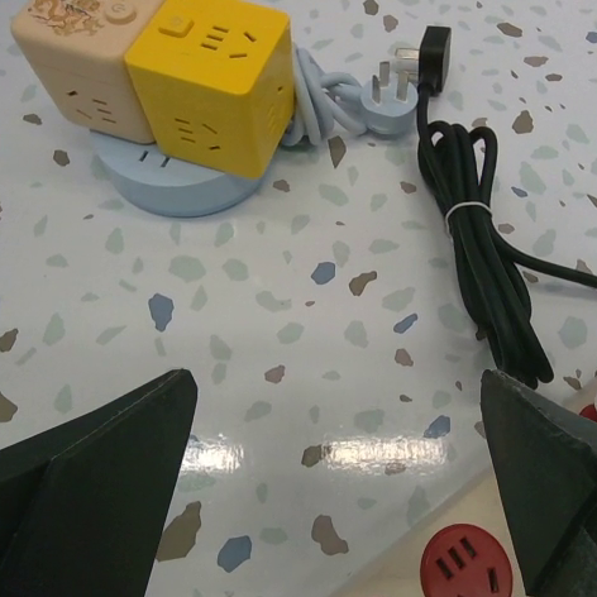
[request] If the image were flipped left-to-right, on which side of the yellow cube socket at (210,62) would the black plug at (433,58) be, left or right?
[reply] left
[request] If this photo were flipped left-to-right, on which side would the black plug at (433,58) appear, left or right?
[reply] left
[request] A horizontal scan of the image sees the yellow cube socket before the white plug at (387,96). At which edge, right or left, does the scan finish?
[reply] right
